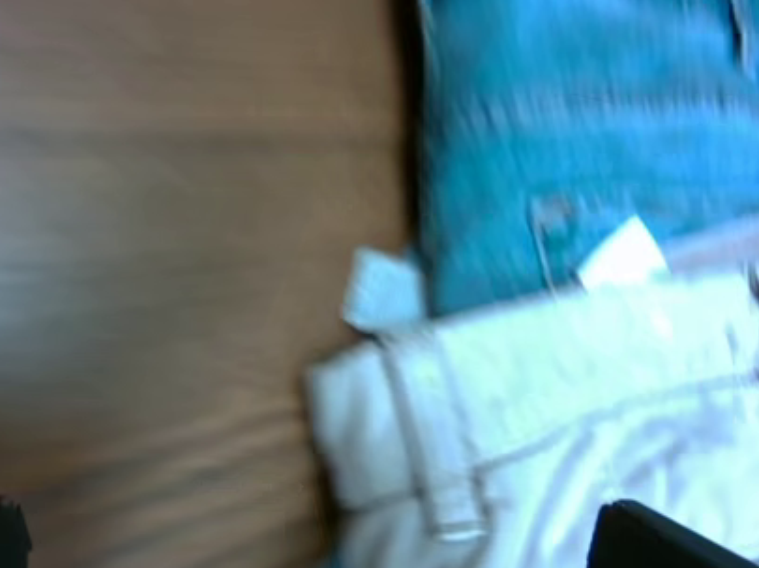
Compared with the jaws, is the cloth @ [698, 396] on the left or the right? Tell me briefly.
To reach the cloth @ [698, 396], the hand has to go right.
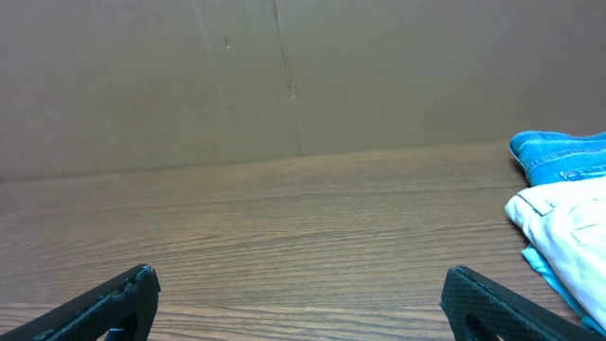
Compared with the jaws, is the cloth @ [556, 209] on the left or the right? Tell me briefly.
To reach the cloth @ [556, 209], the hand has to go right.
